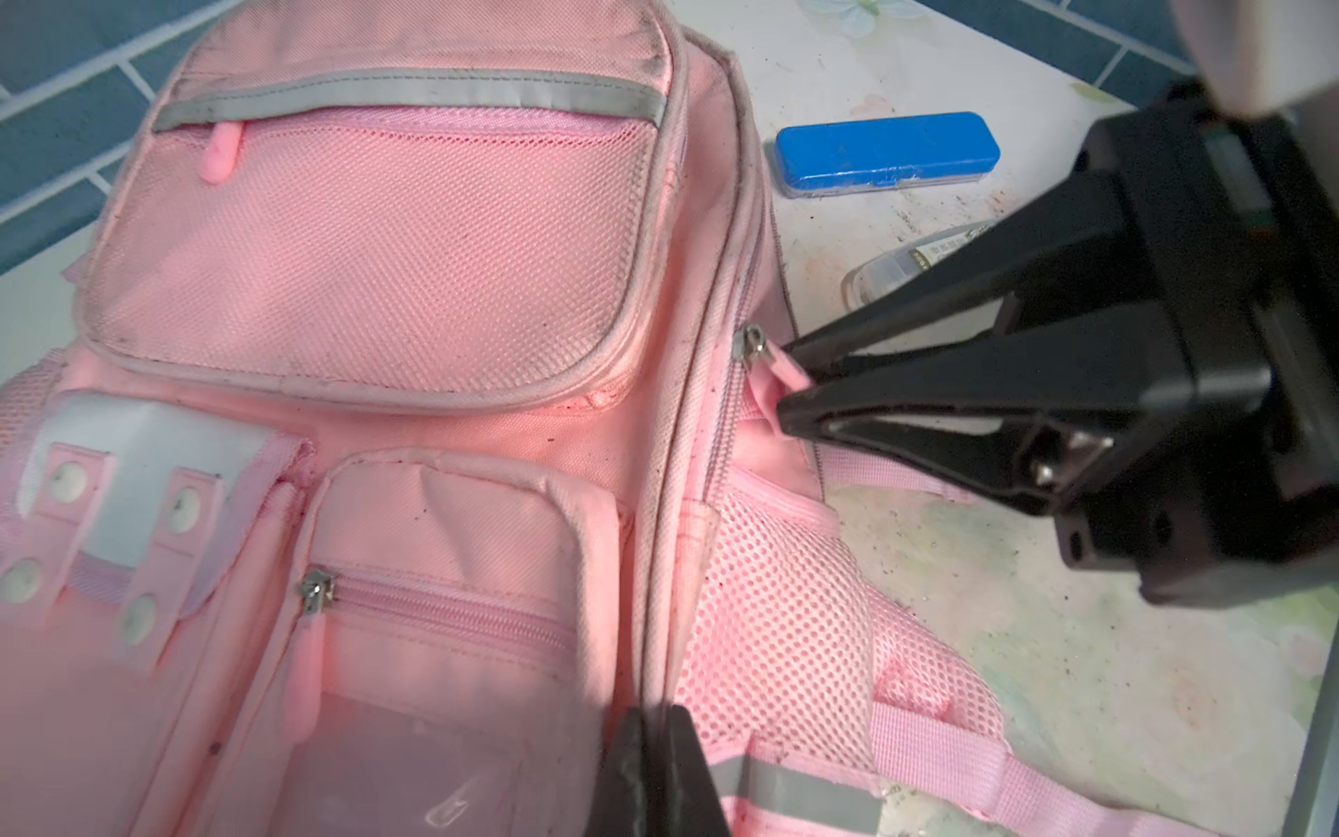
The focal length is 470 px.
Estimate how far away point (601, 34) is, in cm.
15.1
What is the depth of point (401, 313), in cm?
14.0
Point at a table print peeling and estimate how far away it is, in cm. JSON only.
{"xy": [1155, 704], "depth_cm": 22.4}
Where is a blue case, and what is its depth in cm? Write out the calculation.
Pixel: (932, 149)
Opposite edges: (884, 118), (890, 188)
Size in pixels = √((890 − 884)² + (188 − 118)²) = 70 px
Real size ≈ 5.3 cm
Depth = focal length × real size ÷ size in pixels = 470 × 5.3 ÷ 70 = 35.6 cm
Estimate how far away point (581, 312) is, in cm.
13.1
